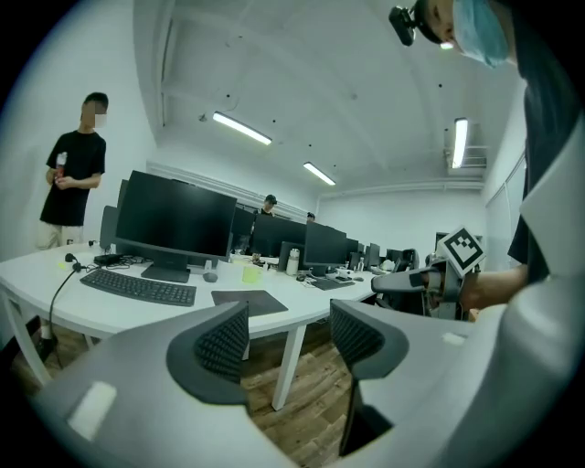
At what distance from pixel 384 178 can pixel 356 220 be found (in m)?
1.521

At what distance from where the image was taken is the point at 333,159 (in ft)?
11.429

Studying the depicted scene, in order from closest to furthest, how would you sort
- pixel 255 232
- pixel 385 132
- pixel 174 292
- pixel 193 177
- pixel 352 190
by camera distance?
pixel 174 292 → pixel 255 232 → pixel 385 132 → pixel 193 177 → pixel 352 190

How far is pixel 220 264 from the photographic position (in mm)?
651

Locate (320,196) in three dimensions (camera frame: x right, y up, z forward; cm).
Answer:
(107.5, 144.0, 506.1)

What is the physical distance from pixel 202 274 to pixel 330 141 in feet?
11.785

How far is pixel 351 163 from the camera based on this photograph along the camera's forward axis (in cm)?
345.7

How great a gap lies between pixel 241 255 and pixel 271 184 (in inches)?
120.66

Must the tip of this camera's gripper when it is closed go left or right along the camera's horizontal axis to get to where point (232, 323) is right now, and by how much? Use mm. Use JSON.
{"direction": "left", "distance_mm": 42}

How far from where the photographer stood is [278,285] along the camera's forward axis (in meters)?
0.761

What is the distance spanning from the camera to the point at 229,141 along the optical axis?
313.9 centimetres

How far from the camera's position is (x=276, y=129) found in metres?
2.767

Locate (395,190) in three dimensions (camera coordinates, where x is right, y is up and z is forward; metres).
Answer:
(2.855, 1.202, 3.197)

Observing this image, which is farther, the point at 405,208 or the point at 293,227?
the point at 405,208

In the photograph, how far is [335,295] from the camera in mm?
742

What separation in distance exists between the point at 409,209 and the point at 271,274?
3.858m

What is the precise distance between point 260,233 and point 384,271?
7.452ft

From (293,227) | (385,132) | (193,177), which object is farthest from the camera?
(193,177)

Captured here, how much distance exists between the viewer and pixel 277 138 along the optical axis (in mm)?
3048

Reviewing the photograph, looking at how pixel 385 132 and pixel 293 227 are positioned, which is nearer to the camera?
pixel 293 227

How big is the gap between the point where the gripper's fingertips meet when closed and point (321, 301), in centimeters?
60.9

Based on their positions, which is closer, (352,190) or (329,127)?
(329,127)

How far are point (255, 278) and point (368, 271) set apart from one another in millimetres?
1852

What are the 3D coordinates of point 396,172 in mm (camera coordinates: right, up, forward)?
(2964, 1758, 3180)

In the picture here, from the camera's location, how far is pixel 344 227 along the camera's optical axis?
413.8 centimetres

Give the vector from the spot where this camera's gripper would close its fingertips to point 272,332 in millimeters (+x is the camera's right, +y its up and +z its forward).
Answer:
(-69, -260, 272)

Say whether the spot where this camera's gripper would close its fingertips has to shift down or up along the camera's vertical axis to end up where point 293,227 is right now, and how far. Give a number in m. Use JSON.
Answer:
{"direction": "up", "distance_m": 0.120}
